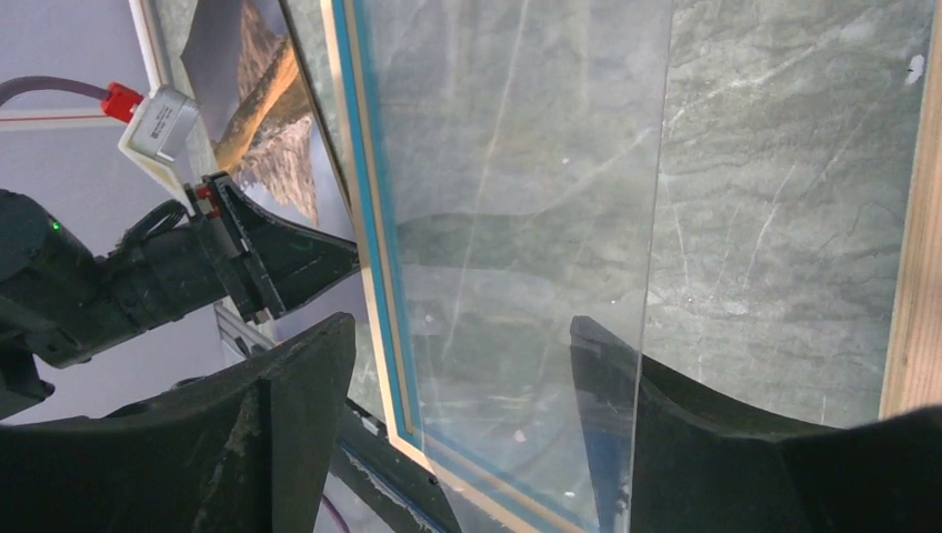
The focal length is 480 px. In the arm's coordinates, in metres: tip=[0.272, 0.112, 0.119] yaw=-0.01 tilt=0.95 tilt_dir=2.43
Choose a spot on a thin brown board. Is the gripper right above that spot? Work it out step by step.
Thin brown board: at (913, 355)
Where the gripper would land: (643, 254)
Error right in the image ≈ 0.097 m
Error up in the image ≈ -0.014 m
Image right, in the arm's axes = (cos(yaw), sin(yaw)) = (cos(-0.01), sin(-0.01)) = (1.000, -0.010)
Image up, in the arm's axes = (-sin(yaw), cos(yaw)) = (0.010, 1.000)
Move = error right · image right + error up · image up = 0.097 · (1.000, -0.010) + (-0.014) · (0.010, 1.000) = (0.097, -0.015) m
New position = tip + move = (0.272, 0.112) + (0.097, -0.015) = (0.369, 0.097) m
Length of the move = √(0.097² + (-0.015)²) = 0.098 m
Lined up (within 0.02 m)? 0.098 ≥ 0.02, so no
